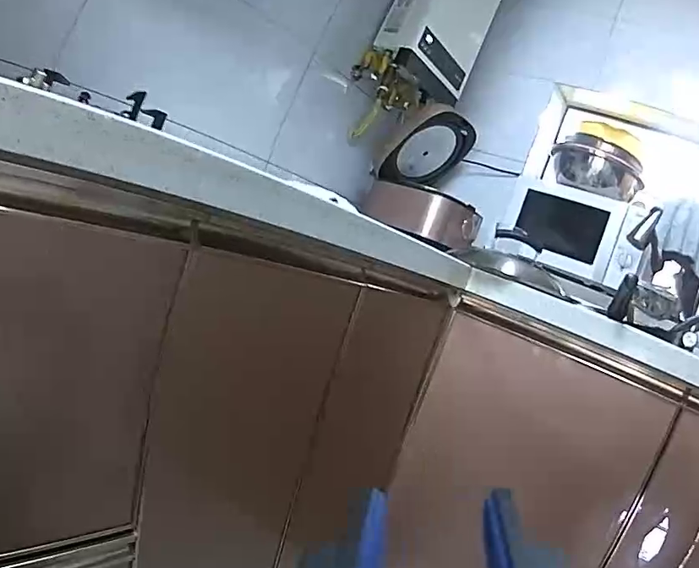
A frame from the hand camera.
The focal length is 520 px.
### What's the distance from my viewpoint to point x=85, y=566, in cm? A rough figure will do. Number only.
43

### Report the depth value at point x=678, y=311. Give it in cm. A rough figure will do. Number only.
111

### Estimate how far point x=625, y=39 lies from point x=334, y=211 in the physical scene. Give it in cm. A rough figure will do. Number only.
139

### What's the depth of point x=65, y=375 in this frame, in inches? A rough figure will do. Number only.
15

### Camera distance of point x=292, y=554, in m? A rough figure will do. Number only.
0.77

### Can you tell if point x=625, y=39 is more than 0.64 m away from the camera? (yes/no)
yes

